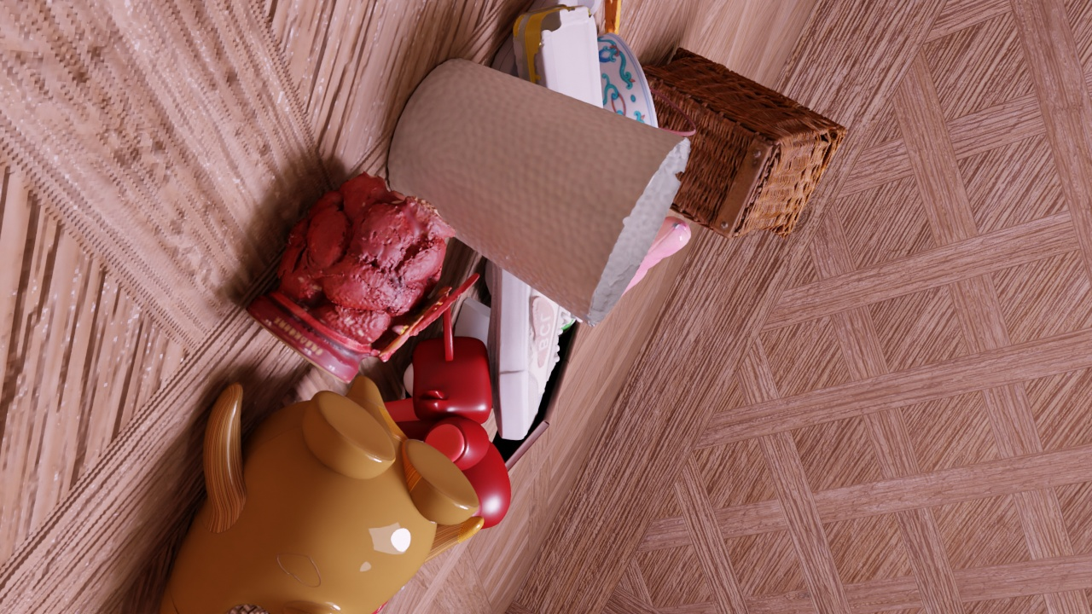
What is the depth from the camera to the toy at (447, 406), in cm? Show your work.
Edge pixels: (446, 311), (490, 527)
Physical span across the line of sight ≈ 19.0 cm
Apparent span = sqrt((490 - 446)^2 + (527 - 311)^2) = 220 px
Focal length ≈ 780 px
Depth = focal length * physical span / apparent span = 780 * 19.0 / 220 = 67.4 cm
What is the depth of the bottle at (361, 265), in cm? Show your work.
Edge pixels: (431, 205), (290, 347)
Physical span across the line of sight ≈ 11.5 cm
Apparent span = sqrt((431 - 290)^2 + (347 - 205)^2) = 200 px
Depth = focal length * physical span / apparent span = 780 * 11.5 / 200 = 44.9 cm
